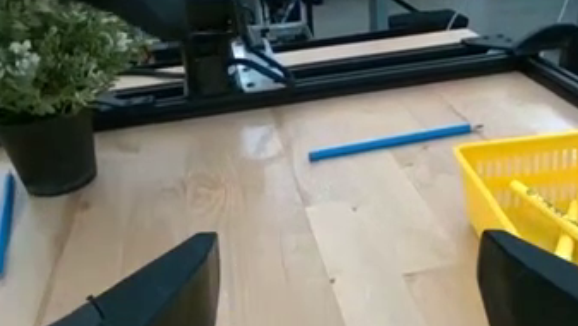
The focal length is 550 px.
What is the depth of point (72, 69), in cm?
41.5
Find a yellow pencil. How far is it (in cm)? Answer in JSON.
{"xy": [575, 230], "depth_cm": 35.4}
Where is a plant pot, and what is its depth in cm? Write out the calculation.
Position in the image: (45, 144)
Endpoints: (12, 162), (93, 149)
Span in the image = √((93 − 12)² + (162 − 149)²) = 82 px
Physical span ≈ 6.6 cm
Depth = focal length × physical span / span in the image = 550 × 6.6 / 82 = 44.3 cm
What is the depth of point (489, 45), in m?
0.69
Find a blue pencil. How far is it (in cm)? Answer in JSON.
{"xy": [388, 141], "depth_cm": 52.4}
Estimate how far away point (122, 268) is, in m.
0.40
